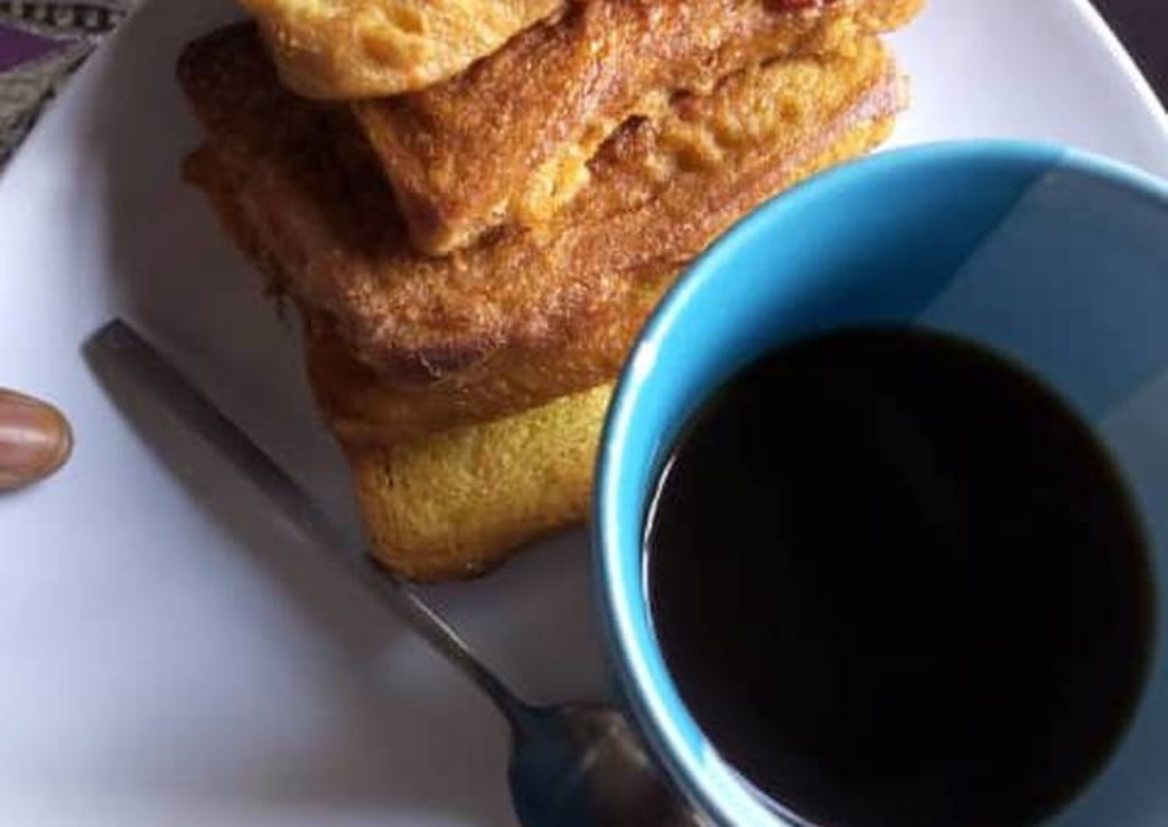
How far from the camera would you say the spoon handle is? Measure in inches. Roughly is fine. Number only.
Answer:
20
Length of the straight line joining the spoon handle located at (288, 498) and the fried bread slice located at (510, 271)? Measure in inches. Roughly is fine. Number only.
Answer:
2
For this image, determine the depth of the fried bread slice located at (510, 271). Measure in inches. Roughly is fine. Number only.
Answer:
20
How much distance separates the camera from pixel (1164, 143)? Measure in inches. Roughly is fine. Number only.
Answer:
21
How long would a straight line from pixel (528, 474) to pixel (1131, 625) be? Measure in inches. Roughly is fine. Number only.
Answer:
4
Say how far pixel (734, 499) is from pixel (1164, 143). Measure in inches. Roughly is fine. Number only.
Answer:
4
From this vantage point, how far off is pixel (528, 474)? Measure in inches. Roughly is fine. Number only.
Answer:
21
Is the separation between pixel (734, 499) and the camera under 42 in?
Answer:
Yes.
